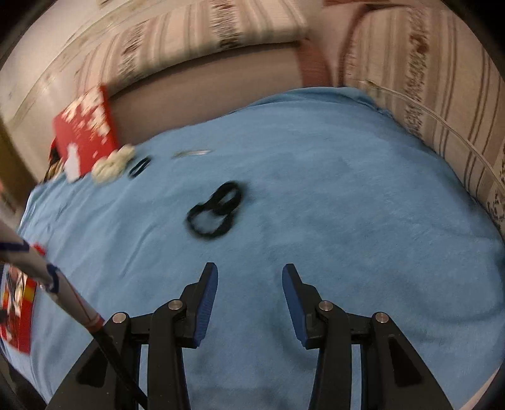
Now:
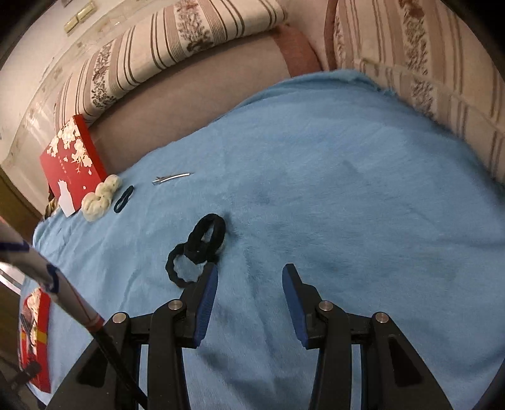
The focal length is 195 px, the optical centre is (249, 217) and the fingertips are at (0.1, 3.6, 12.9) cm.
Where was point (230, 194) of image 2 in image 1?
[248, 169]
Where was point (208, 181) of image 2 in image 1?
[228, 158]
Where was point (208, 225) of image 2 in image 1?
[226, 192]
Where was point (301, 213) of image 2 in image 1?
[306, 194]
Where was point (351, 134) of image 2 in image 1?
[351, 140]
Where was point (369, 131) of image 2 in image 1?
[366, 140]
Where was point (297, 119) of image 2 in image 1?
[308, 121]
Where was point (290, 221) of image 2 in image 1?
[296, 199]
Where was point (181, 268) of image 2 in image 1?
[198, 223]
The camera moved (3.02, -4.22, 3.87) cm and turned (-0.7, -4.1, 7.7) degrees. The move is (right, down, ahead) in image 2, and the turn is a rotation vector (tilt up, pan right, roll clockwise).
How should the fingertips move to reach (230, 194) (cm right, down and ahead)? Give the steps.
In image 1: (248, 169)
Lens distortion: small
Corrected for the turn = (248, 169) rotated by (0.7, 4.1, -7.7) degrees = (255, 166)
Parallax in y = 166 - 194 = -28 px
Pixels from centre = 166 - 217 = -51 px
Depth = (focal length · move down - pixels from centre · move ahead) / parallax = (195 · (-4.22) - (-51) · 3.87) / (-28) = (-822.9 - (-197.37)) / (-28) = -625.53 / (-28) = 22.3 cm
Right of the camera = (x - centre x) · depth / focal length = (230 - 249) · 22.3 / 195 = -2.2 cm
Down from the camera = (y - centre y) · depth / focal length = (194 - 217) · 22.3 / 195 = -2.6 cm
Offset = (right, down, depth) - fingertips = (-2.2, -2.6, 22.3) - (0.1, 3.6, 12.9) = (-2.3, -6.2, 9.4) cm
Between the fingers? no
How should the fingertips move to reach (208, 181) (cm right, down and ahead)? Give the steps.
In image 1: (228, 158)
Lens distortion: small
Corrected for the turn = (228, 158) rotated by (0.7, 4.1, -7.7) degrees = (234, 158)
Parallax in x = 234 - 208 = 26 px
Pixels from centre = 234 - 249 = -15 px
Depth = (focal length · move right - pixels from centre · move ahead) / parallax = (195 · 3.02 - (-15) · 3.87) / 26 = (588.9 - (-58.05)) / 26 = 646.95 / 26 = 24.9 cm
Right of the camera ≈ -5.4 cm
Down from the camera ≈ -4.8 cm
Offset = (right, down, depth) - fingertips = (-5.4, -4.8, 24.9) - (0.1, 3.6, 12.9) = (-5.5, -8.4, 12.0) cm
Between the fingers? no
